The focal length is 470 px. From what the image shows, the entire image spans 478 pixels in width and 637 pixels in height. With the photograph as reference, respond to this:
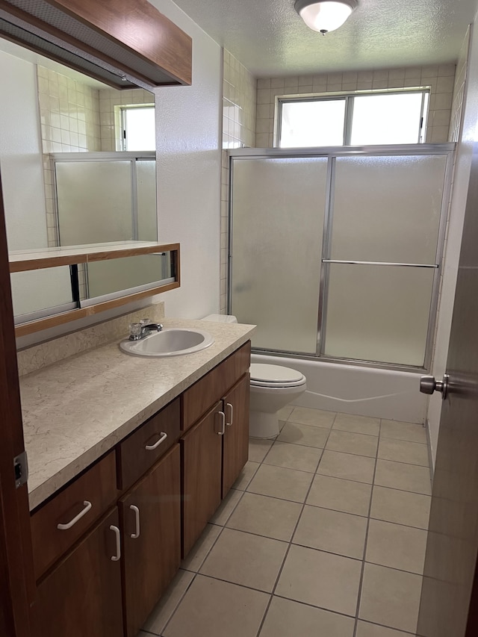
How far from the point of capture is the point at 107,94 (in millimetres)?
1972

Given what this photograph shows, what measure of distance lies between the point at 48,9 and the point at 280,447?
8.02ft

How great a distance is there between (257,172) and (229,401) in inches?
78.9

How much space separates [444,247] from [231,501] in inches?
85.0

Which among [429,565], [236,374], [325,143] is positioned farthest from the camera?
[325,143]

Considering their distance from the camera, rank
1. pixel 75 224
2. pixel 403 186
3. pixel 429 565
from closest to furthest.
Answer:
pixel 429 565
pixel 75 224
pixel 403 186

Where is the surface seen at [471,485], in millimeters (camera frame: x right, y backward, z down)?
(372, -753, 267)

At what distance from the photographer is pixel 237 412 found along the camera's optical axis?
230 centimetres

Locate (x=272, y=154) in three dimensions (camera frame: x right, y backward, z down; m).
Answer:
(0.24, -3.44, -1.19)

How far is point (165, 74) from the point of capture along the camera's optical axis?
6.63ft

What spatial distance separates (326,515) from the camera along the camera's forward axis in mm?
2270

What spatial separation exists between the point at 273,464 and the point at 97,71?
2154mm

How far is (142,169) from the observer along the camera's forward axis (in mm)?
2312

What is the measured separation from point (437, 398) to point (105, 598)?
2.25 metres

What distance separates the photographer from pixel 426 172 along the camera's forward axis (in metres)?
3.16

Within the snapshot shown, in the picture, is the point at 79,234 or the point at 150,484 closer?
the point at 150,484

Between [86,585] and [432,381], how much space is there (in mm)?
1040

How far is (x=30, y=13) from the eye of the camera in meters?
1.42

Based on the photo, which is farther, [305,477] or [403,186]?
[403,186]

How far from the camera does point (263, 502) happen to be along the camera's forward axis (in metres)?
2.36

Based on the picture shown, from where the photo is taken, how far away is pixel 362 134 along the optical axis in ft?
12.8

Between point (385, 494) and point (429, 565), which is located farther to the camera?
point (385, 494)

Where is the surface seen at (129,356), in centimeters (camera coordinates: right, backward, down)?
(-45, -193, 16)
